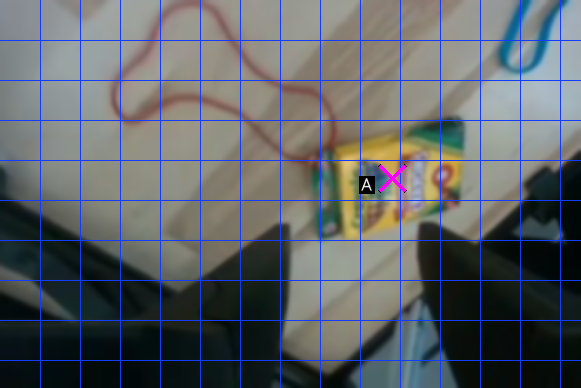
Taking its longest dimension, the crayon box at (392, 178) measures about 4in.
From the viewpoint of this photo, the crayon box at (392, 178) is 11in away.
